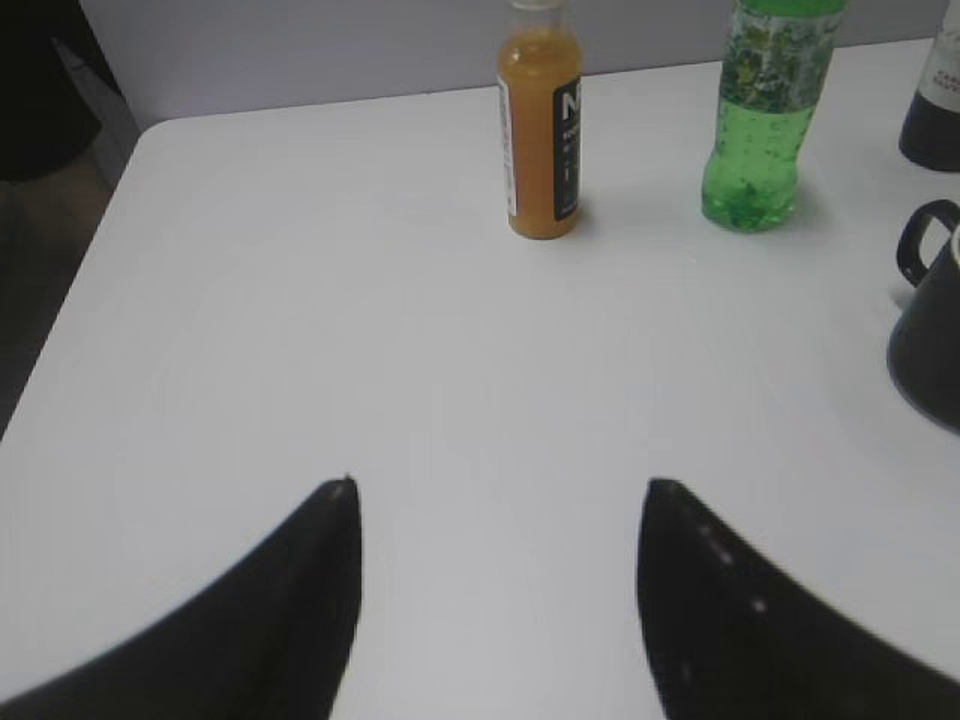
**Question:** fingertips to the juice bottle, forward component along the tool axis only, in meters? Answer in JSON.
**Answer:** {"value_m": 0.337}

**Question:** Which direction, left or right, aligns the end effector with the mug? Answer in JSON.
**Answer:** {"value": "right"}

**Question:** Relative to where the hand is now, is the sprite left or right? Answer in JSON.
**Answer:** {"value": "right"}

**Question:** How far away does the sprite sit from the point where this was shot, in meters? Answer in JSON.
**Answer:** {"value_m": 0.411}

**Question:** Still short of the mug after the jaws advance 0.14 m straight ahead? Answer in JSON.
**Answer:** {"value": true}

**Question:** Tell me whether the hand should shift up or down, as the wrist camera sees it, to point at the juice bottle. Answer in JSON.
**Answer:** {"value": "up"}

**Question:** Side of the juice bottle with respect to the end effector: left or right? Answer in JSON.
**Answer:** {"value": "right"}

